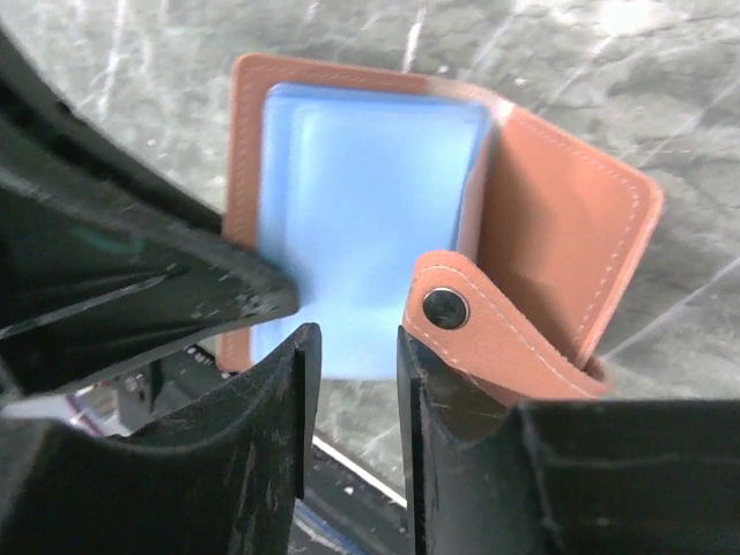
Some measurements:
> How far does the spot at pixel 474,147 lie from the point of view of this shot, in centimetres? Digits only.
13.5
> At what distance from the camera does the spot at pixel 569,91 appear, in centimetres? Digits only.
16.2
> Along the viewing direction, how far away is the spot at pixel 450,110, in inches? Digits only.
5.2
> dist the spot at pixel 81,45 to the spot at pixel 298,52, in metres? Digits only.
0.166
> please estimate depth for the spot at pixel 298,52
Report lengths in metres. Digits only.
0.213
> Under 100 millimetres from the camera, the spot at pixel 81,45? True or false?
false
